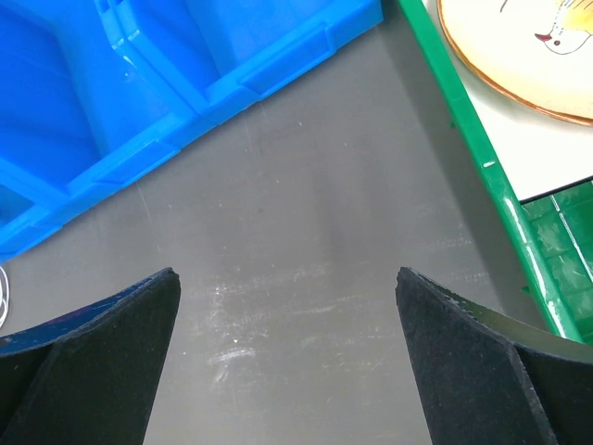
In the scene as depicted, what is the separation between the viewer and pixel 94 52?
1.232 ft

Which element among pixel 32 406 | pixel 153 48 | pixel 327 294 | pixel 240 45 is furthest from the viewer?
pixel 240 45

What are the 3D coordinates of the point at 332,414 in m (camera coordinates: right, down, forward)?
(0.029, 0.153, 0.293)

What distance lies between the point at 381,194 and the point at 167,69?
7.05 inches

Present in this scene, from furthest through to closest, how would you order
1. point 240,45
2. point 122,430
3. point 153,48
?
1. point 240,45
2. point 153,48
3. point 122,430

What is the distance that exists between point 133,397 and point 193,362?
9.64 inches

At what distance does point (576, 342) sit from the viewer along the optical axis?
0.077 metres

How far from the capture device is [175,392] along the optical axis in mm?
339

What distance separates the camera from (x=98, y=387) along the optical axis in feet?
0.285

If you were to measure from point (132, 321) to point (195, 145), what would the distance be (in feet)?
0.852

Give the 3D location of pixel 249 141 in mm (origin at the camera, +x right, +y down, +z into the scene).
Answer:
(-41, -75, 322)

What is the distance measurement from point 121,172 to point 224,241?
10.6 cm

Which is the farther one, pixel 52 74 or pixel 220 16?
pixel 52 74

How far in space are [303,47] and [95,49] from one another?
0.251 m

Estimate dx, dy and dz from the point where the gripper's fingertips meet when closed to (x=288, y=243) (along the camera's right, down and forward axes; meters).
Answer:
(-0.003, -0.005, 0.159)

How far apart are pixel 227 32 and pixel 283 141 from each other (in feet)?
0.379

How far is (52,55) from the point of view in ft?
1.222

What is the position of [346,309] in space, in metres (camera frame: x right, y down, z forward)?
(0.040, 0.067, 0.292)

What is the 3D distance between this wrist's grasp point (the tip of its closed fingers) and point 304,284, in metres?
0.157

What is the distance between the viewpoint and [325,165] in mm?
300

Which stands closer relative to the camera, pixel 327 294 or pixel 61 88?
pixel 327 294

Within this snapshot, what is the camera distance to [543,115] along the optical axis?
9.19 inches

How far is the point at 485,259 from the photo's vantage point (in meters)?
0.261

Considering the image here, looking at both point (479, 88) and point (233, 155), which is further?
point (233, 155)

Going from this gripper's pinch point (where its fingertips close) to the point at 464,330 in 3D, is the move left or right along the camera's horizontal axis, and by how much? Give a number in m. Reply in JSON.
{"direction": "right", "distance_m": 0.046}

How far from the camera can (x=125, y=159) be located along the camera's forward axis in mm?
296

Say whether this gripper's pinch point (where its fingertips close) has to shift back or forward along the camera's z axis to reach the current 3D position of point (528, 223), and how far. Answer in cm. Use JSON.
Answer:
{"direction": "forward", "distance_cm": 5.6}
